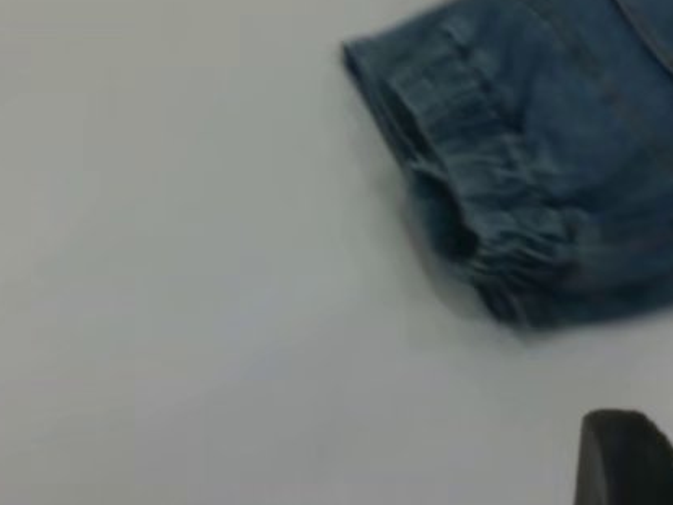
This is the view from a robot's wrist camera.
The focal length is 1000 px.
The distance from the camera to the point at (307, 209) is 517mm.
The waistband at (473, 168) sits 487mm from the camera.
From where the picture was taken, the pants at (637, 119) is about 508mm away.
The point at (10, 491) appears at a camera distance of 443mm.
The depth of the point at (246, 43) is 572mm.
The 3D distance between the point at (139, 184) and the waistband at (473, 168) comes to 173mm.
